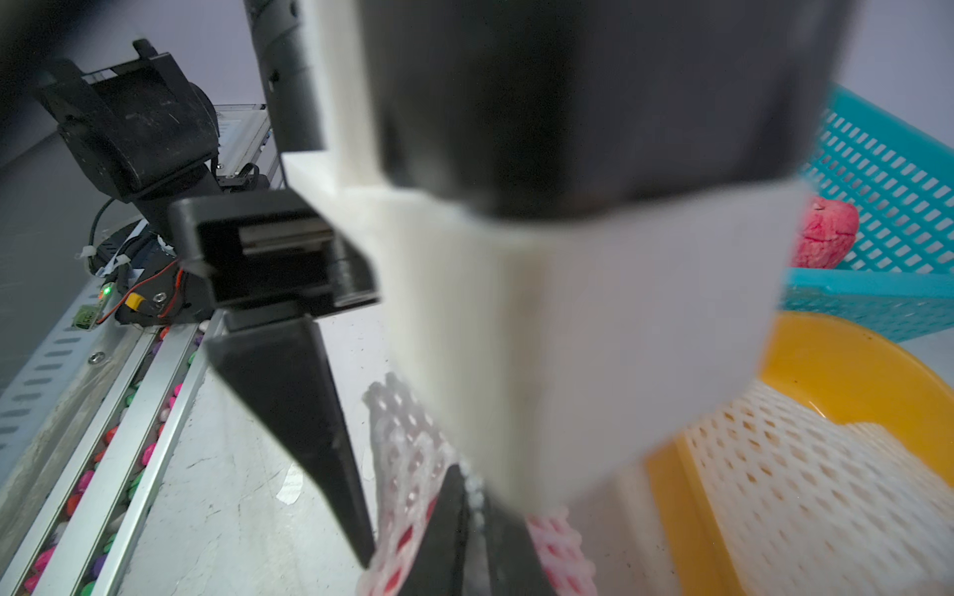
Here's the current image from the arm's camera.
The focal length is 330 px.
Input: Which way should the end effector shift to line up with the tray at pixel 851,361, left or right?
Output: right
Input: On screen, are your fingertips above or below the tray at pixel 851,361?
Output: below
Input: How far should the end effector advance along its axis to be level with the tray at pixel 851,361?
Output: approximately 11.0 centimeters
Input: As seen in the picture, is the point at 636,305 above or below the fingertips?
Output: above
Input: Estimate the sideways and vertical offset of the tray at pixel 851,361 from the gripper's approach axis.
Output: right: 24.0 centimeters and down: 4.4 centimeters
